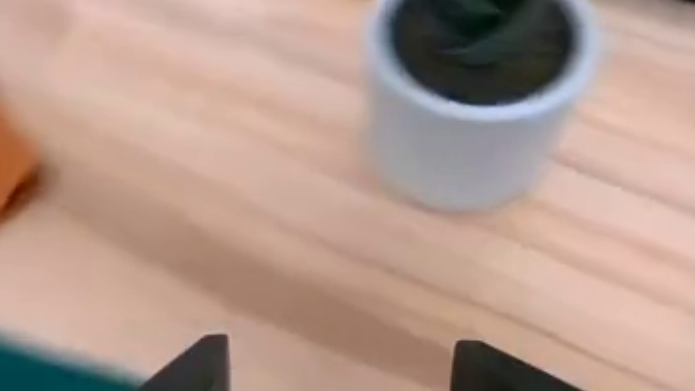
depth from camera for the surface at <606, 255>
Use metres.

I'd say 0.313 metres.

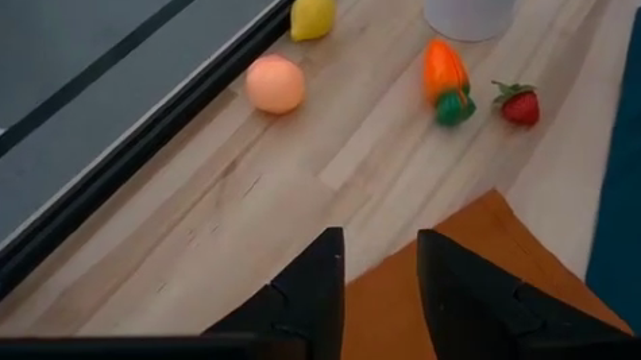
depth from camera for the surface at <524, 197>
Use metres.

I'd say 0.365 metres.

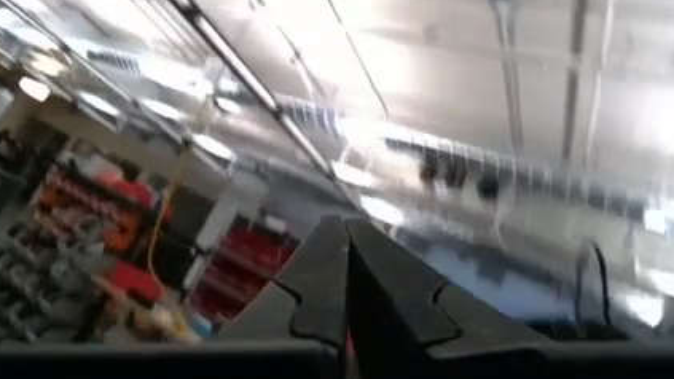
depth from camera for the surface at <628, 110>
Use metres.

I'd say 2.420 metres.

